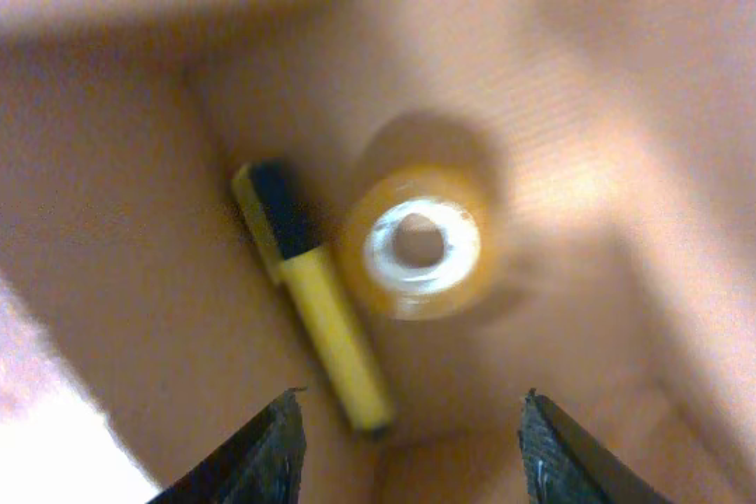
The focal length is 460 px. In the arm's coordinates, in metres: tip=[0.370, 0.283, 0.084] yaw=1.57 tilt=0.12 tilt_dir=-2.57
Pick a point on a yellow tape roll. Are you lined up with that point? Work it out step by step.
Yellow tape roll: at (413, 293)
Going straight down, the gripper lands at: (429, 276)
Error right in the image ≈ -0.005 m
Error up in the image ≈ -0.007 m
Image right, in the arm's axes = (cos(yaw), sin(yaw)) = (cos(1.57), sin(1.57)) = (0.001, 1.000)
Image up, in the arm's axes = (-sin(yaw), cos(yaw)) = (-1.000, 0.001)
Move = error right * image right + error up * image up = -0.005 * (0.001, 1.000) + (-0.007) * (-1.000, 0.001) = (0.007, -0.005) m
Target = tip + move = (0.370, 0.283) + (0.007, -0.005) = (0.377, 0.278) m
Length of the move = sqrt(0.007^2 + (-0.005)^2) = 0.009 m
Lined up (within 0.02 m)? 0.009 < 0.02, so yes
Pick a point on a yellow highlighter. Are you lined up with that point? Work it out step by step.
Yellow highlighter: at (296, 256)
Going straight down, the gripper lands at: (429, 276)
Error right in the image ≈ -0.049 m
Error up in the image ≈ 0.007 m
Image right, in the arm's axes = (cos(yaw), sin(yaw)) = (cos(1.57), sin(1.57)) = (0.001, 1.000)
Image up, in the arm's axes = (-sin(yaw), cos(yaw)) = (-1.000, 0.001)
Move = error right * image right + error up * image up = -0.049 * (0.001, 1.000) + 0.007 * (-1.000, 0.001) = (-0.007, -0.049) m
Target = tip + move = (0.370, 0.283) + (-0.007, -0.049) = (0.363, 0.234) m
Length of the move = sqrt((-0.007)^2 + (-0.049)^2) = 0.049 m
Lined up (within 0.02 m)? 0.049 >= 0.02, so no
